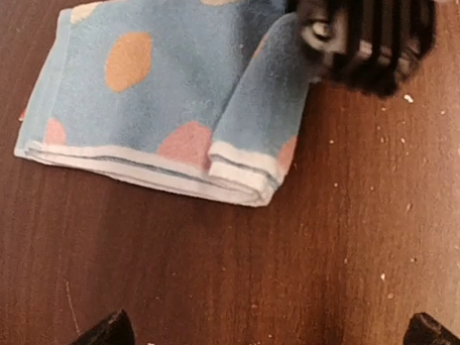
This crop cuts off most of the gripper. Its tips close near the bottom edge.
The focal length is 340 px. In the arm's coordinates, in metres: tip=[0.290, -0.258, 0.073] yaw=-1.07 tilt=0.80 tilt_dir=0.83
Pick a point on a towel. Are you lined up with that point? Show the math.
Towel: at (174, 91)
Spot straight below the gripper: (309, 313)
Error right in the image ~ -0.072 m
Error up in the image ~ 0.119 m
Image right, in the arm's axes = (cos(yaw), sin(yaw)) = (cos(-1.07), sin(-1.07)) = (0.480, -0.877)
Image up, in the arm's axes = (-sin(yaw), cos(yaw)) = (0.877, 0.480)
Move = error right * image right + error up * image up = -0.072 * (0.480, -0.877) + 0.119 * (0.877, 0.480) = (0.070, 0.120) m
Goal = tip + move = (0.290, -0.258) + (0.070, 0.120) = (0.360, -0.138) m
Distance to move = sqrt(0.070**2 + 0.120**2) = 0.139 m
Lined up (within 0.02 m)? 0.139 >= 0.02, so no
